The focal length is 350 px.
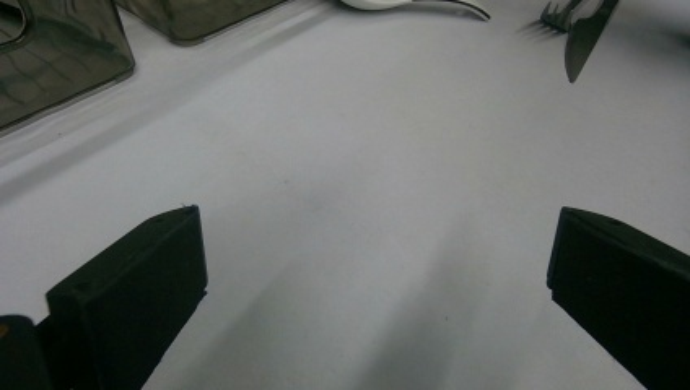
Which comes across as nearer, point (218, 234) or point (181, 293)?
point (181, 293)

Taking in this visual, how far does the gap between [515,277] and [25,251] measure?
17.7 cm

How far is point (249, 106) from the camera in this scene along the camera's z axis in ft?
0.569

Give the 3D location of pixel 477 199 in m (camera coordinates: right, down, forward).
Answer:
(0.061, 0.002, 0.162)

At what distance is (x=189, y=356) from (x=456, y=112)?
0.170 meters

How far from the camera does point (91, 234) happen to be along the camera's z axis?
0.407 feet

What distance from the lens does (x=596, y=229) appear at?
0.232 feet

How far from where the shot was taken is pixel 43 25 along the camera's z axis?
131mm

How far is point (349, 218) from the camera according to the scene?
0.145 m

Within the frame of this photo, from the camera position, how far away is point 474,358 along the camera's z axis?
0.393ft

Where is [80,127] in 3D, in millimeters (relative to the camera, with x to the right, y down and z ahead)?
(-113, -29, 150)

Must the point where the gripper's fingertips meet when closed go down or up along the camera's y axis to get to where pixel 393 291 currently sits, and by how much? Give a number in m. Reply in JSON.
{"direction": "down", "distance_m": 0.028}

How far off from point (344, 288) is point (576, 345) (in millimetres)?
88

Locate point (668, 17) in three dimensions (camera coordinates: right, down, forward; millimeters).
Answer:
(304, -168, 332)

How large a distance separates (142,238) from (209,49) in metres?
0.159

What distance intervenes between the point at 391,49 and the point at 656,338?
7.91 inches

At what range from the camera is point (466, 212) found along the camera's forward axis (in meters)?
0.156

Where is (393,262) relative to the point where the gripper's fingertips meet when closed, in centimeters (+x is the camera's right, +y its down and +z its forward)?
(0.9, 1.9, 2.3)

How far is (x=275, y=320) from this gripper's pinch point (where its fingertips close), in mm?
48

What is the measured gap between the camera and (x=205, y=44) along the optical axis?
196mm

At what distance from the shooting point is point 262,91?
18.1cm

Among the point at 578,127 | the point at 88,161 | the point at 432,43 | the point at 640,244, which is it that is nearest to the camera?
the point at 640,244

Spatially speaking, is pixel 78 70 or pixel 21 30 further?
pixel 78 70

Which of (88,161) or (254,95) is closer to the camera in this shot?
(88,161)

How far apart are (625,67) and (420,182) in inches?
8.60

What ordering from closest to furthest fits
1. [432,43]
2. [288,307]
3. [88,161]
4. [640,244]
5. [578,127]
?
[640,244] < [288,307] < [88,161] < [578,127] < [432,43]

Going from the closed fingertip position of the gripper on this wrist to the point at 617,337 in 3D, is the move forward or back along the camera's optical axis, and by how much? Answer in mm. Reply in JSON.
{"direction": "back", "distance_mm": 47}
